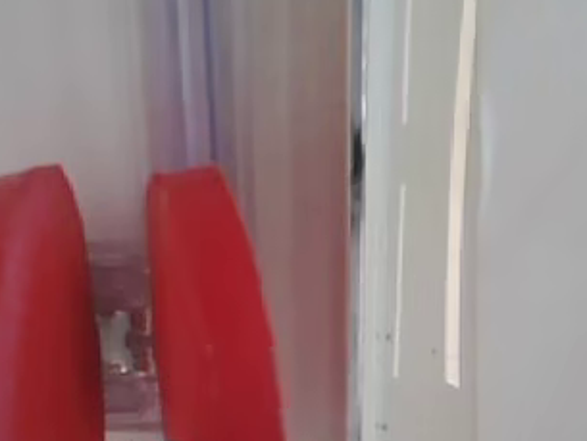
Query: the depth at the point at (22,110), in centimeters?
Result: 17
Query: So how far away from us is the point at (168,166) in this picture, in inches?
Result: 7
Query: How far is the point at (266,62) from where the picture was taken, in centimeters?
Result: 17
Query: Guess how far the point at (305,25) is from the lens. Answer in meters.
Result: 0.17
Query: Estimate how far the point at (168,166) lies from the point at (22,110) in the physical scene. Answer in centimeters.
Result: 3
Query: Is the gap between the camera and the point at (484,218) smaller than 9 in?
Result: Yes.
